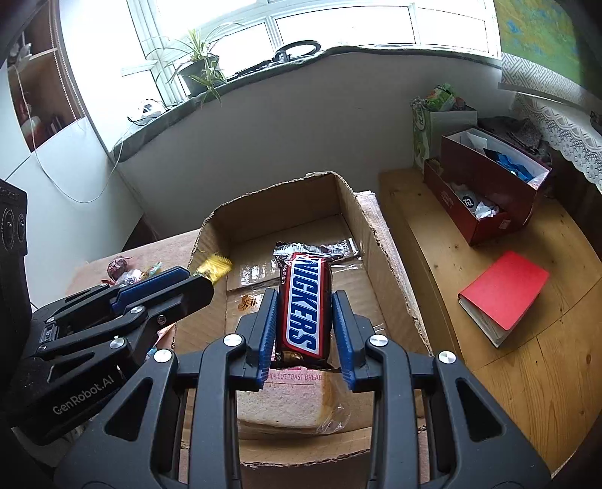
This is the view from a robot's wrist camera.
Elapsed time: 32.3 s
Which is more close to camera, the spot at [125, 242] or the spot at [385, 241]? Answer: the spot at [385, 241]
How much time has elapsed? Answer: 32.3 seconds
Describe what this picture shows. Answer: A gripper holds a Snickers bar above an open cardboard box containing packaged bread, with a window and a potted plant behind and a wooden surface with a red book and a dark red box to the right.
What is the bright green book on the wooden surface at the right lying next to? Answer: The book there is actually red, not green, and it lies near a dark red box.
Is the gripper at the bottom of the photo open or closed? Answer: It is closed around a Snickers bar, with its jaws held apart by the bar.
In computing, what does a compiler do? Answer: It translates source code written by a programmer into a form, such as machine code, that a computer can run.
which is nearer, the spot at [174, 144] or the dark red box at [485, 188] Answer: the dark red box at [485, 188]
